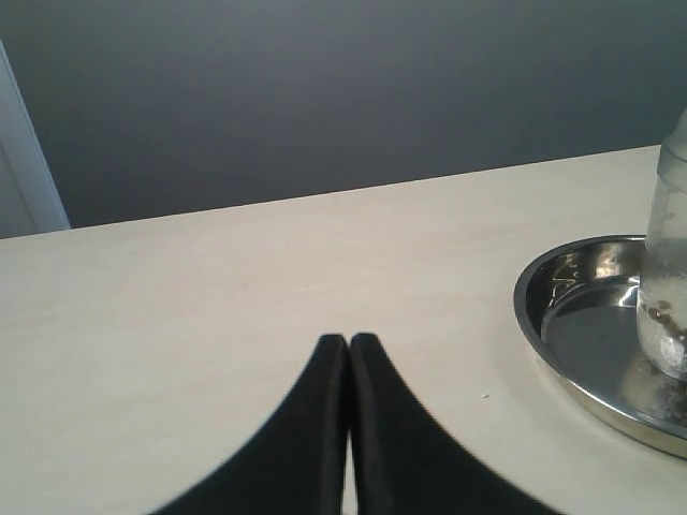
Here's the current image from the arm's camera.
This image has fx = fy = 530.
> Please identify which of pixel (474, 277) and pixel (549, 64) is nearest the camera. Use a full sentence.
For pixel (474, 277) versus pixel (549, 64), closer to the camera is pixel (474, 277).
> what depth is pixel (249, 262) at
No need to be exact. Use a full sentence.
From the viewpoint of this photo, pixel (249, 262) is 0.58 m away.
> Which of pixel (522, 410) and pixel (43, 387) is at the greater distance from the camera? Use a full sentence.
Given pixel (522, 410) and pixel (43, 387), the farther one from the lens is pixel (43, 387).
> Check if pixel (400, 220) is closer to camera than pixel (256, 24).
yes
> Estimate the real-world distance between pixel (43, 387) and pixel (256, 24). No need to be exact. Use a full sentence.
Taking depth into account, pixel (43, 387) and pixel (256, 24) are 0.71 m apart.
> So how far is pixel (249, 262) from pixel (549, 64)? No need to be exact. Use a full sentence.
Between pixel (249, 262) and pixel (549, 64), the distance is 0.73 m.
